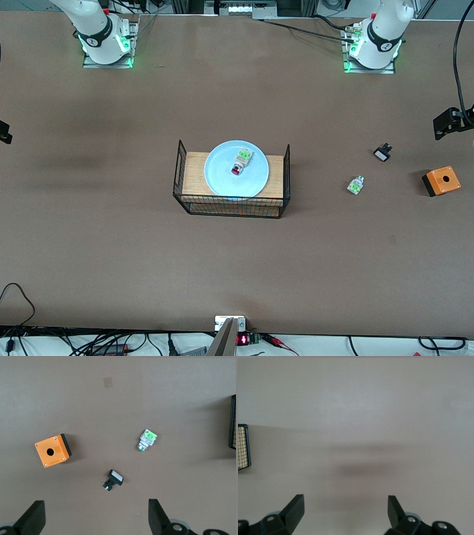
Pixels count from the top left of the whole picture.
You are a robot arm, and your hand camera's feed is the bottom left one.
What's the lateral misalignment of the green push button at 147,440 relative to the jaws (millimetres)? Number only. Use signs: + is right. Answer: +123
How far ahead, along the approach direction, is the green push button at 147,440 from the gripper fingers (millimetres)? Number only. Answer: 353
